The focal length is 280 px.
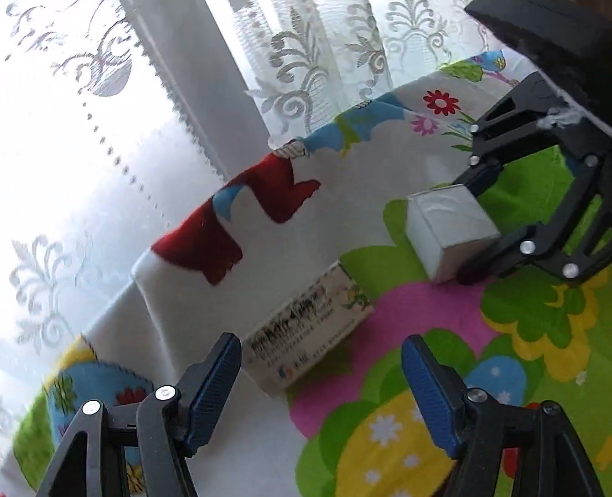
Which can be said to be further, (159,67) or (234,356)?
(159,67)

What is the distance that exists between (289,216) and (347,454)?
0.451 feet

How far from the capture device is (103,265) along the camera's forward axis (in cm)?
19.5

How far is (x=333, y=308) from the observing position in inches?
5.37

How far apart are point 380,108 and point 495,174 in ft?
0.367

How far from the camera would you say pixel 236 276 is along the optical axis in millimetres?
152

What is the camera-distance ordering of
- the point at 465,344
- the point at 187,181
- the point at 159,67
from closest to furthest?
the point at 465,344 → the point at 159,67 → the point at 187,181

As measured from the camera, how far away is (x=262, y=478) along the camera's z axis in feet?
0.366

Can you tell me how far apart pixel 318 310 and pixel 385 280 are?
0.052 m

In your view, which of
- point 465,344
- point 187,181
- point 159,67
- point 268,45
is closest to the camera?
point 465,344

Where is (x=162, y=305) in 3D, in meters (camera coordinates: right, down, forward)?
(-0.075, 0.028, 0.130)

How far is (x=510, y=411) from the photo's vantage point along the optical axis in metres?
0.058

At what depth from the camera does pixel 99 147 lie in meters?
0.162

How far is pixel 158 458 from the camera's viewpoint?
0.150ft

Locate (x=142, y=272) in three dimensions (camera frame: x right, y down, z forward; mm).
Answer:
(-88, 12, 131)

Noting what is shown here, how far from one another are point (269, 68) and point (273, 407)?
0.242 m

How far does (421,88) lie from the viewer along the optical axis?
23.4 centimetres

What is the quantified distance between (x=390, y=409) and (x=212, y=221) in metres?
0.138

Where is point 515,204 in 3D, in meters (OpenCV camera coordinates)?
(0.153, -0.035, 0.163)

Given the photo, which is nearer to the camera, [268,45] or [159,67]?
[159,67]

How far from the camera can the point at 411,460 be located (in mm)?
98

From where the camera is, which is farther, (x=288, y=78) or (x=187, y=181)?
(x=187, y=181)

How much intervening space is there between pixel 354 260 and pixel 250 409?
0.109 meters
